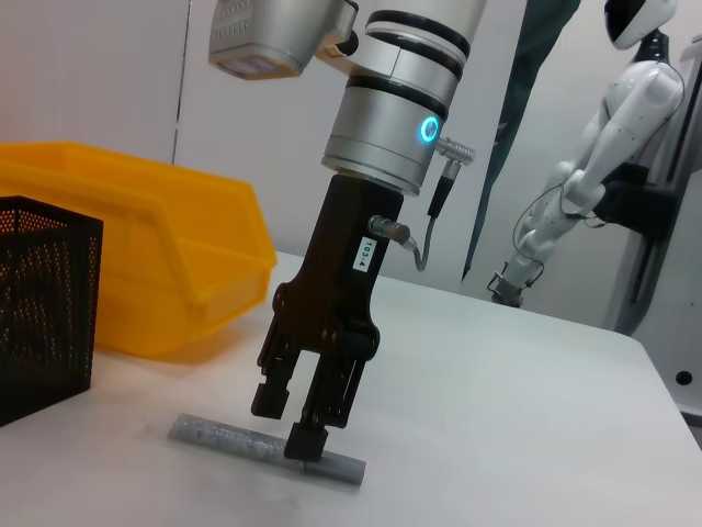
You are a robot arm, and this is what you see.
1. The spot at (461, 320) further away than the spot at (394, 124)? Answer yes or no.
Yes.
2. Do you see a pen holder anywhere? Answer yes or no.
Yes.
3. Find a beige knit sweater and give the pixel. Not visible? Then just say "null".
null
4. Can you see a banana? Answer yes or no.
No.
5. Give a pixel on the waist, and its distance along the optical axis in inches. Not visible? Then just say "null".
null
